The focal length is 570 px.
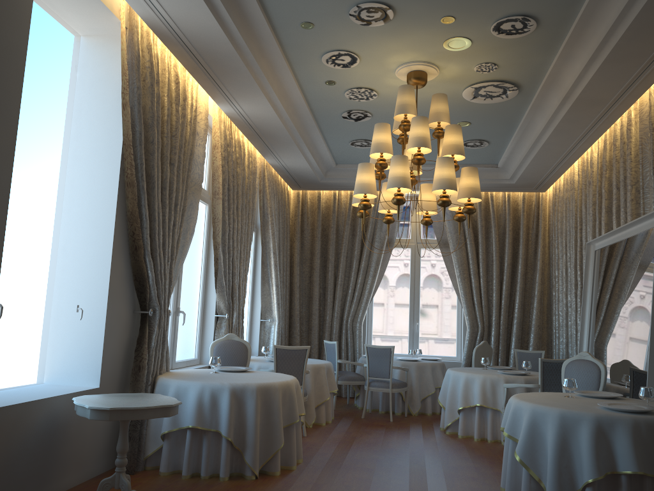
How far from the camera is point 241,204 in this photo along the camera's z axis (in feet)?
26.9

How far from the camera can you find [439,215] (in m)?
11.3

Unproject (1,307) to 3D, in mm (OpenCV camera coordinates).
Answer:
(-2158, 413, 3757)

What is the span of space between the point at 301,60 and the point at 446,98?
1686 mm

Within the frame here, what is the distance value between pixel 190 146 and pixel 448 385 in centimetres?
472

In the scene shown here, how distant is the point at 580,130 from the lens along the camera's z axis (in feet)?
24.4

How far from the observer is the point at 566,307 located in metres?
9.56

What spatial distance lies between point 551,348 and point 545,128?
187 inches

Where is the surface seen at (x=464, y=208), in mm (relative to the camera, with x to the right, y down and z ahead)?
(1461, -397, 6011)

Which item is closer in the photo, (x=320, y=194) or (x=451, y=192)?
(x=451, y=192)

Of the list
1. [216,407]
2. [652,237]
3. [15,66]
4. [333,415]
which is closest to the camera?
[15,66]

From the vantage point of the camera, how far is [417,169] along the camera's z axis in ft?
20.7

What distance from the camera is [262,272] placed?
9964 millimetres

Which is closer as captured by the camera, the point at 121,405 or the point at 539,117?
the point at 121,405

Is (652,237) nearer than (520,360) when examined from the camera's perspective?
Yes

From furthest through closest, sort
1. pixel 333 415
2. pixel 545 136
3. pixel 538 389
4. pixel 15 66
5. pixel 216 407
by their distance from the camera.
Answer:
1. pixel 333 415
2. pixel 545 136
3. pixel 538 389
4. pixel 216 407
5. pixel 15 66

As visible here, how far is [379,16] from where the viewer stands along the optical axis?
537 cm

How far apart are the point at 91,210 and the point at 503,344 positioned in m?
7.90

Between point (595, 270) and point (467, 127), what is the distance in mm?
2667

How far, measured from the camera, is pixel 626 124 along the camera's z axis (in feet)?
22.7

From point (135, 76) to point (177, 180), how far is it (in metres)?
1.25

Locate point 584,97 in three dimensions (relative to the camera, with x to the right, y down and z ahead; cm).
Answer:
(291, -167, 641)

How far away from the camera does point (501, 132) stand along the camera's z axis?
843 centimetres
